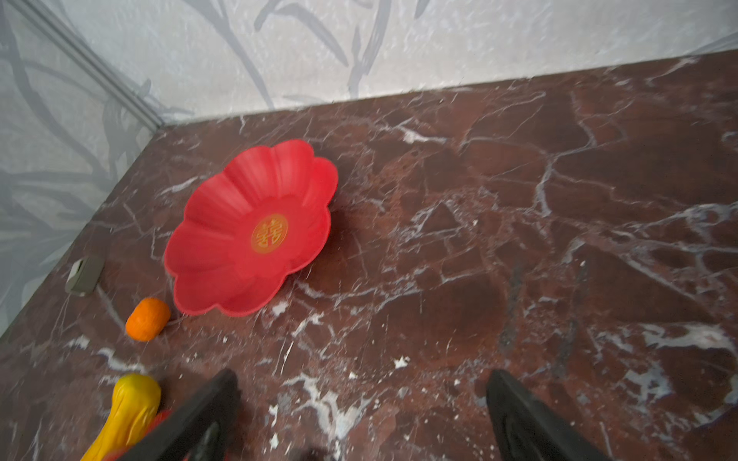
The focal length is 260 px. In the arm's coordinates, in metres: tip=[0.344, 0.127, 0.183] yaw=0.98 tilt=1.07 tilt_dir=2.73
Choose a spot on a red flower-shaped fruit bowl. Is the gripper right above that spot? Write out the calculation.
Red flower-shaped fruit bowl: pixel (252, 231)
Spot straight below the gripper: (416, 398)
Gap right in the image ≈ -0.220 m
Gap up in the image ≈ 0.208 m
Image right, in the arm's axes = (cos(yaw), sin(yaw)) = (cos(0.98), sin(0.98)) = (0.557, 0.830)
Image up, in the arm's axes = (-sin(yaw), cos(yaw)) = (-0.830, 0.557)
Move = gap right × image right + gap up × image up = -0.220 × (0.557, 0.830) + 0.208 × (-0.830, 0.557) = (-0.295, -0.067) m
Goal = tip + move = (0.344, 0.127) + (-0.295, -0.067) = (0.049, 0.060) m
Length of the move = √((-0.295)² + (-0.067)²) = 0.303 m
Lined up (within 0.02 m)? 0.303 ≥ 0.02, so no
